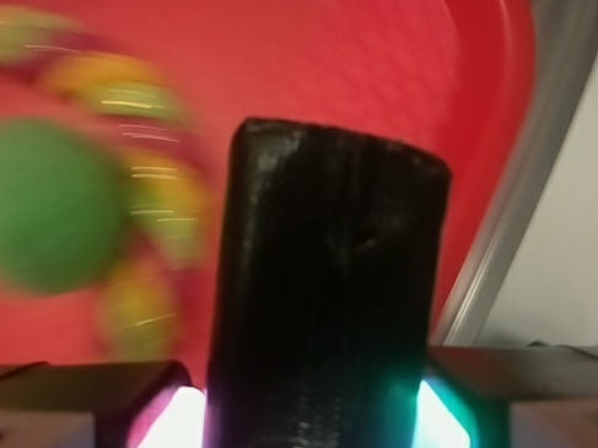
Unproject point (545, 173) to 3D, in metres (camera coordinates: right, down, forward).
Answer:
(0.099, -0.020, 0.161)

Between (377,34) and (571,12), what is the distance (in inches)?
3.55

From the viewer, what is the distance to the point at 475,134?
14.7 cm

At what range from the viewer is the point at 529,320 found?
6.41 inches

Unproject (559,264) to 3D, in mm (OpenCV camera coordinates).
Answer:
(108, 17, 166)

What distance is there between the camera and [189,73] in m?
0.130

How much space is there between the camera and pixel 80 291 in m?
0.122

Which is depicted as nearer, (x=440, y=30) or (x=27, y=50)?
(x=27, y=50)

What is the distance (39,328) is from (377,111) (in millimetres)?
132

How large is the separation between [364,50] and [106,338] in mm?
129

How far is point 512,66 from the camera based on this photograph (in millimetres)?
145

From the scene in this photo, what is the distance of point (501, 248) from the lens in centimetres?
15.5

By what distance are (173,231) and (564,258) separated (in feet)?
0.510

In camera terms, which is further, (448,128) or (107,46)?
(448,128)

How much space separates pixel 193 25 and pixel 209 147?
41mm

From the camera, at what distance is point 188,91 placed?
0.427 feet

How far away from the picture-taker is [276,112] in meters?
0.136

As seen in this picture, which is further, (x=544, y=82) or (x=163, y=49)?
(x=544, y=82)

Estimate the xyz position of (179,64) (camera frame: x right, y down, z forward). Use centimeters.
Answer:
(-3.8, -5.2, 13.0)

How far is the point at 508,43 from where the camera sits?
0.474ft
